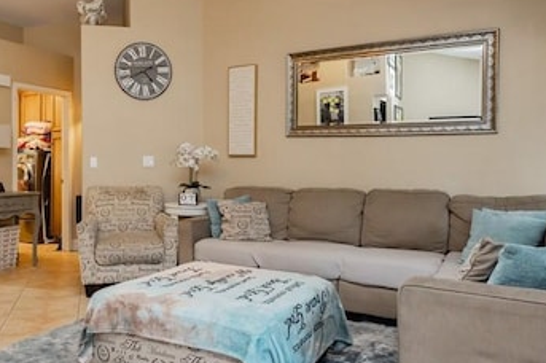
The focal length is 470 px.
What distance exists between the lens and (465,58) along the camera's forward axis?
3.93 meters

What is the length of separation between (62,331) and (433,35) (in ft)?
11.6

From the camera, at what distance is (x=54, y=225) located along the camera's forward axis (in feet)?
20.7

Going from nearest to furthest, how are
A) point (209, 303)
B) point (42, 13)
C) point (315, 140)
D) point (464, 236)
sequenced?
1. point (209, 303)
2. point (464, 236)
3. point (315, 140)
4. point (42, 13)

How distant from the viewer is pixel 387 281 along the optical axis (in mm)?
3272

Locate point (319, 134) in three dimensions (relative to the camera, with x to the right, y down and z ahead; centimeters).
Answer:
(38, -42, 435)

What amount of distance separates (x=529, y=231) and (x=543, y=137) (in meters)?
0.99

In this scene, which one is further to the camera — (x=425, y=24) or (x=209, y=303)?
(x=425, y=24)

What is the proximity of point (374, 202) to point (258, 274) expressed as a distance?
148 cm

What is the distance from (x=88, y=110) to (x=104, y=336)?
2742mm

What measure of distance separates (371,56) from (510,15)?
98 cm

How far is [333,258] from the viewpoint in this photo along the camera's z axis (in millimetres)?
3427

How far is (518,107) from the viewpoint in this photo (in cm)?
383

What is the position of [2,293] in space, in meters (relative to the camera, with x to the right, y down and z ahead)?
(-2.33, 0.97, 3.77)

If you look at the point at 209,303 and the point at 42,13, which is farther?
the point at 42,13

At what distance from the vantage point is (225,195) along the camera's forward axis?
4464 mm

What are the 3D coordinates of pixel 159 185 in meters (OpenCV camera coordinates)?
(-1.14, 0.04, 4.62)

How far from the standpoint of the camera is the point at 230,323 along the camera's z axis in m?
2.02

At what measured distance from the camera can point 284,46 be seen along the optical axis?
445 centimetres

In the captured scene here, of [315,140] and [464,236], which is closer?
[464,236]

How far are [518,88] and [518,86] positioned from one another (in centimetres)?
1

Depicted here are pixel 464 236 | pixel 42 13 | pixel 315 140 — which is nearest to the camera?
pixel 464 236

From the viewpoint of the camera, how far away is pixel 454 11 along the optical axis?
13.0 feet
